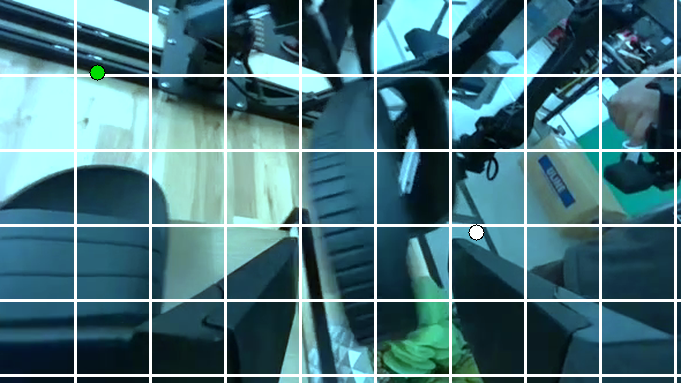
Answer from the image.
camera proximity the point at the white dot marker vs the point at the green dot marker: The point at the green dot marker.
